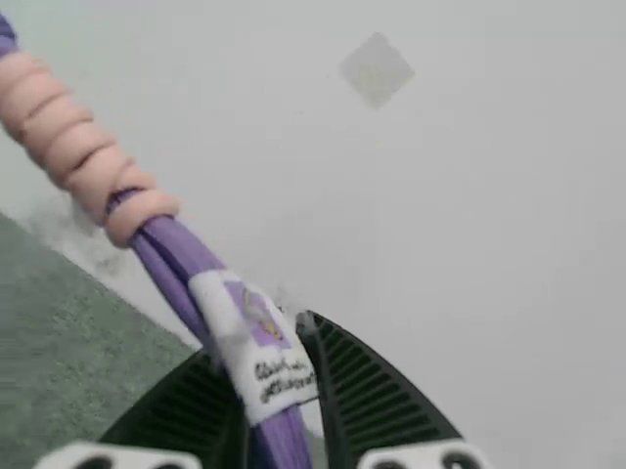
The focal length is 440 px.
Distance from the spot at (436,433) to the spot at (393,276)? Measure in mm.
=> My estimate is 415 mm.
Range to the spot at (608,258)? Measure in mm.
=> The camera is 508 mm from the spot at (608,258).
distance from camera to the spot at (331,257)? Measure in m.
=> 0.480 m from the camera.
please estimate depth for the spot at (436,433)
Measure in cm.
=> It's roughly 8.0 cm from the lens.
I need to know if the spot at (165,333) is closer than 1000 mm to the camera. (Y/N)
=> Y
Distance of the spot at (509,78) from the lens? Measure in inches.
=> About 18.0 in from the camera.
